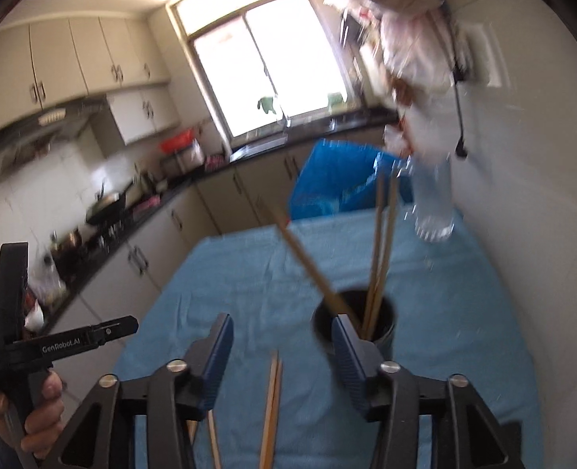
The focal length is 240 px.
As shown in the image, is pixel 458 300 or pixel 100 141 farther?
pixel 100 141

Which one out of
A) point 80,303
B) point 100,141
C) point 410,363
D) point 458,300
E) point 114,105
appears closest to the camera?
point 410,363

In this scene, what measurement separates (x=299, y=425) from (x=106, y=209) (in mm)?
1436

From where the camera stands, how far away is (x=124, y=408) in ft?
0.164

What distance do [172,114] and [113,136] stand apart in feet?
2.209

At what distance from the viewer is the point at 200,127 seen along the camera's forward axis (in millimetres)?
1966

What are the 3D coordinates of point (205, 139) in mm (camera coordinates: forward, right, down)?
(2016, -746, -884)

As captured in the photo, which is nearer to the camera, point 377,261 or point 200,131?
point 377,261

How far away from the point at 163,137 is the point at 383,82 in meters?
2.073

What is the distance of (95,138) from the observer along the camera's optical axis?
133.3 centimetres

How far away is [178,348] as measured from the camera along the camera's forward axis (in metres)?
0.369

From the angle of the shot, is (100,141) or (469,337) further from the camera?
(100,141)

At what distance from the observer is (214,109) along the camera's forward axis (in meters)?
1.924

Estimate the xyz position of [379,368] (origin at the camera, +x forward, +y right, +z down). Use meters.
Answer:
(0.068, 0.031, 0.044)

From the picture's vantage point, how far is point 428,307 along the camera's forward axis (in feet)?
0.956

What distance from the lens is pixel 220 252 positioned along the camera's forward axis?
0.626 metres

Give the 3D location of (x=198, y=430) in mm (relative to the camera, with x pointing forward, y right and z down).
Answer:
(225, -117, 254)

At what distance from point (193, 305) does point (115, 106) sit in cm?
168.1

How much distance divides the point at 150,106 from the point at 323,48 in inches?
57.68

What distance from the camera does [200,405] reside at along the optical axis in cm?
5.7

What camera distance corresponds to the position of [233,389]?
27.7 centimetres

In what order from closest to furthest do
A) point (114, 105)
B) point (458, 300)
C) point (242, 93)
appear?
1. point (458, 300)
2. point (114, 105)
3. point (242, 93)

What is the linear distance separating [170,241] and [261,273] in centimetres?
110.7
